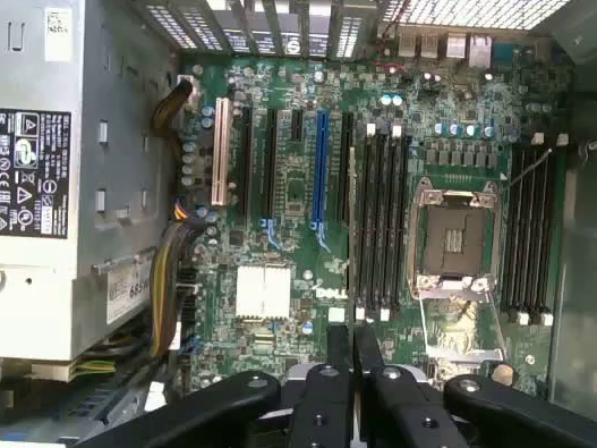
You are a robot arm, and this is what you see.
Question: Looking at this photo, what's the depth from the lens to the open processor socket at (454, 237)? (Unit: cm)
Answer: Approximately 37 cm

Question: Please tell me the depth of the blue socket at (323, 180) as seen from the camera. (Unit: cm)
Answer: Approximately 36 cm

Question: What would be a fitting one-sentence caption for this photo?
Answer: A black robotic gripper reaches over a green motherboard inside a desktop computer.

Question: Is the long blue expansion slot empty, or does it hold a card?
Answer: Empty

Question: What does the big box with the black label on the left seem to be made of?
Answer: Bare grey metal

